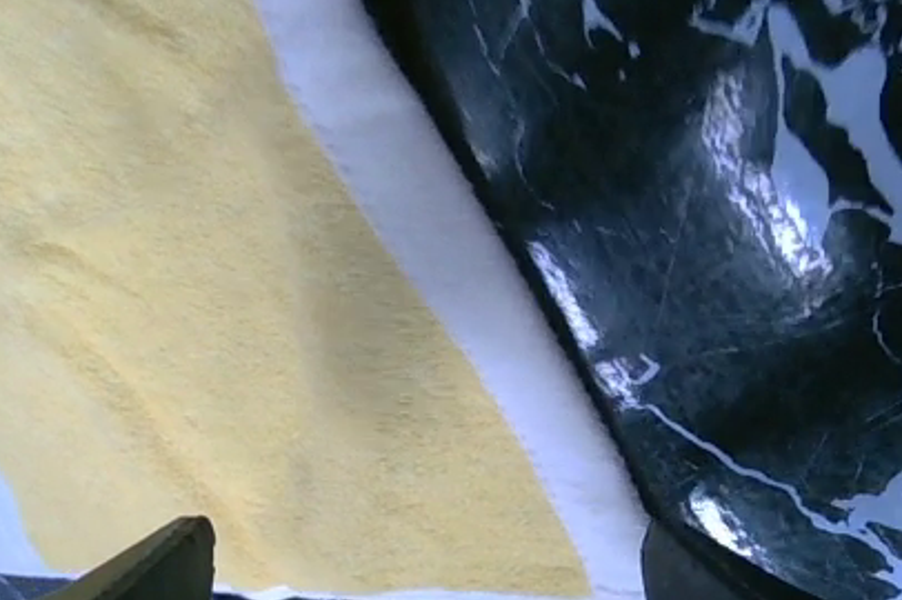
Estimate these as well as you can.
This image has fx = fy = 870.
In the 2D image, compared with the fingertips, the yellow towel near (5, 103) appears higher.
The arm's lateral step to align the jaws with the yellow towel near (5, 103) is 3 inches left.
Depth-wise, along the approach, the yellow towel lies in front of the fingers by 3 inches.
